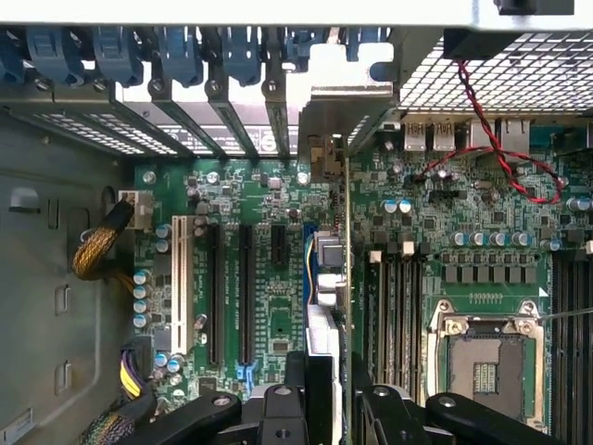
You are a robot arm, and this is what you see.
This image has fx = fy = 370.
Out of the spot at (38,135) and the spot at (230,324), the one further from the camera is the spot at (230,324).
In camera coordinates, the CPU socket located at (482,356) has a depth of 9.3 inches.
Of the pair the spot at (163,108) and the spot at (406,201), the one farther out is the spot at (406,201).
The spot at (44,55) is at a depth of 4.5 inches.
